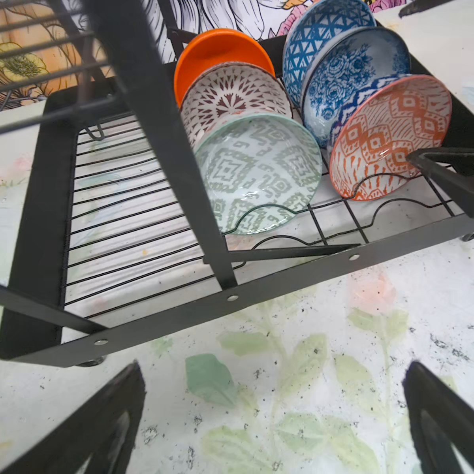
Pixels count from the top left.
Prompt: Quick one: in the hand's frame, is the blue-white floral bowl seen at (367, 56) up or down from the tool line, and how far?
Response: up: 4.5 inches

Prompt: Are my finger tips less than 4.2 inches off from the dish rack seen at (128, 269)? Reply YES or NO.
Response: NO

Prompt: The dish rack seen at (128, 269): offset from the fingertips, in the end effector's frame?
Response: left: 5.8 inches / down: 2.7 inches / forward: 6.6 inches

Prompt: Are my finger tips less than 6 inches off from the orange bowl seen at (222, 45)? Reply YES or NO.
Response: NO

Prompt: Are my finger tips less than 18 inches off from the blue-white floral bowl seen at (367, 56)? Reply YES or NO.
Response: YES

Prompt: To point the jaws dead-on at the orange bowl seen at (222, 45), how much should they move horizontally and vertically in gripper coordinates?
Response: left: 2.1 inches / up: 4.9 inches

